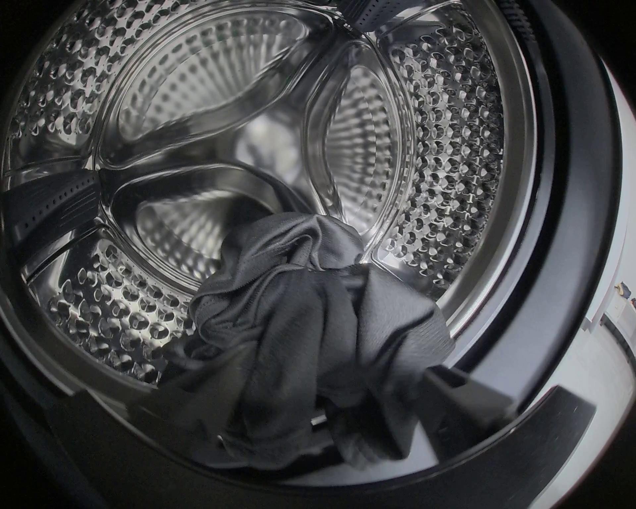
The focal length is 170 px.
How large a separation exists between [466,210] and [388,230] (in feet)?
0.465

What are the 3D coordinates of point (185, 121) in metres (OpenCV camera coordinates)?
(-0.153, -0.154, 0.137)

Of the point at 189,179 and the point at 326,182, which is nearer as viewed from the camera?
the point at 189,179

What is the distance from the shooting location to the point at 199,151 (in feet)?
0.527

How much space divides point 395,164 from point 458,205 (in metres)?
0.144

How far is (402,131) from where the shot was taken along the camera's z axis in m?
0.249

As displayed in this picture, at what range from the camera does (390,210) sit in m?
0.309

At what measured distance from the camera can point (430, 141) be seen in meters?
0.213

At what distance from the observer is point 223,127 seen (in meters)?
0.153

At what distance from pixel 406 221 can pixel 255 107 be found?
281mm

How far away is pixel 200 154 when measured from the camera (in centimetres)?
16.3

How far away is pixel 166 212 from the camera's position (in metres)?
0.185

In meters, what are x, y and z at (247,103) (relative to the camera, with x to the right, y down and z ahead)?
(-0.078, -0.168, 0.146)

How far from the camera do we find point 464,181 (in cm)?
18.2

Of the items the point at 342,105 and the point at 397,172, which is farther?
the point at 397,172

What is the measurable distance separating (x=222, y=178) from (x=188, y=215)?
7.4cm

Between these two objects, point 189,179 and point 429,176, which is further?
point 429,176
